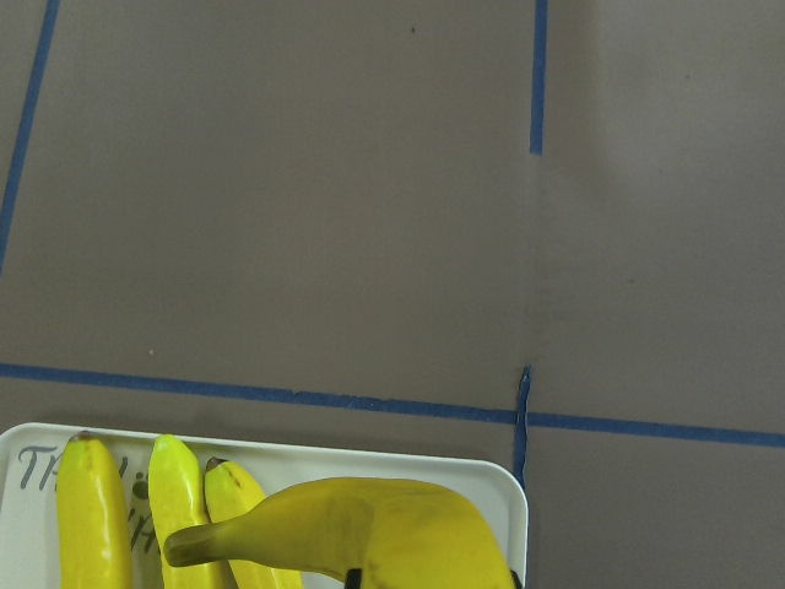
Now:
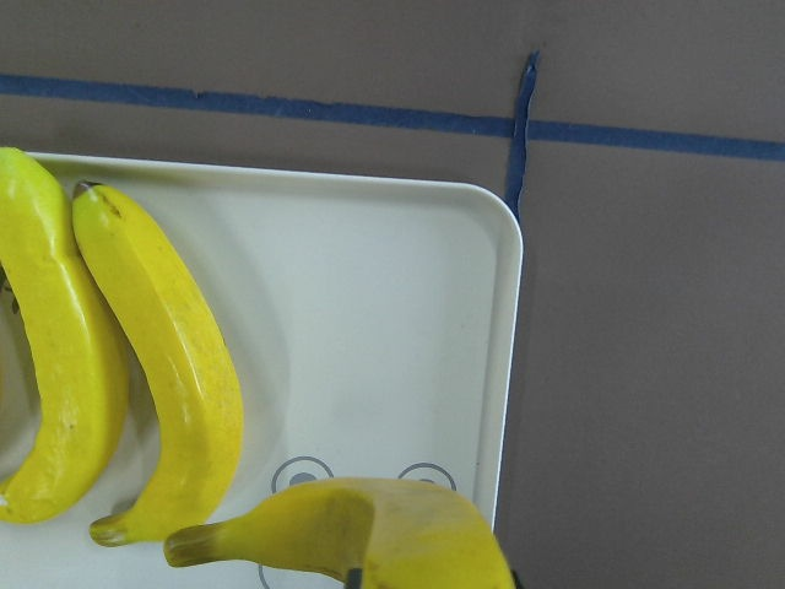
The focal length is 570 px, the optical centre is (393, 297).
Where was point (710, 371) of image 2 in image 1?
out of view
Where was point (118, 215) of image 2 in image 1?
[238, 485]
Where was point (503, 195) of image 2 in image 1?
[511, 467]
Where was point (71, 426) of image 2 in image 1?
out of view
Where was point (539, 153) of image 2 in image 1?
[536, 436]
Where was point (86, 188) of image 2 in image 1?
[216, 464]
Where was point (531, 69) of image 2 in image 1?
[527, 377]
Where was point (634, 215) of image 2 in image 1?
[611, 482]
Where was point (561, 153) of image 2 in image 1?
[552, 436]
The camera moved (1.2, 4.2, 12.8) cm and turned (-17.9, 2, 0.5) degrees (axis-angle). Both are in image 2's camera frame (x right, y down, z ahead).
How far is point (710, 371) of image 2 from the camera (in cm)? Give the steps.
Match in image 1: out of view, so can't triangulate
Depth by eye ≈ 32.0 cm
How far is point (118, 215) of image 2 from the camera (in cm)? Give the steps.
Match in image 1: (238, 485)
Lens distortion: small
Without the rotation = (238, 485) rotated by (17.9, -2, -0.5) degrees = (226, 303)
Disparity in x = 226 - 118 = 108 px
Pixels from centre = 226 - 393 = -167 px
Depth = (focal length · move right - pixels from centre · move ahead) / disparity = (570 · 1.2 - (-167) · 12.8) / 108 = (684 - (-2137.6)) / 108 = 2821.6 / 108 = 26.1 cm
